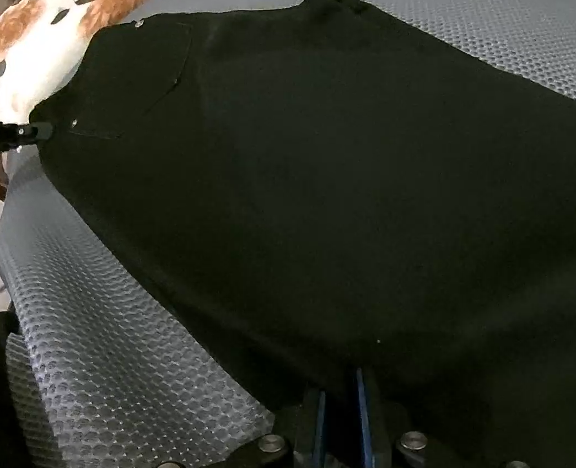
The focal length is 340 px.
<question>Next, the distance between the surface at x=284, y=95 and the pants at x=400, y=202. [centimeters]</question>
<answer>9.6 centimeters.</answer>
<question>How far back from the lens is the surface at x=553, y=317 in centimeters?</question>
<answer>9.3 centimeters.</answer>
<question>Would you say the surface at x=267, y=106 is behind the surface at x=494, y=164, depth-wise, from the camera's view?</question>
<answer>Yes.</answer>
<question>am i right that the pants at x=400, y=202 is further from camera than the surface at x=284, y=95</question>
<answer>No.</answer>
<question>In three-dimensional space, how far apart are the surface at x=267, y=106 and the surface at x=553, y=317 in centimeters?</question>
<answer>17.2 centimeters.</answer>
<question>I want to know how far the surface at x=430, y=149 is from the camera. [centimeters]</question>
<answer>13.6 centimeters.</answer>
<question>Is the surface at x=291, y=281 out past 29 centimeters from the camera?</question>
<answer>No.</answer>
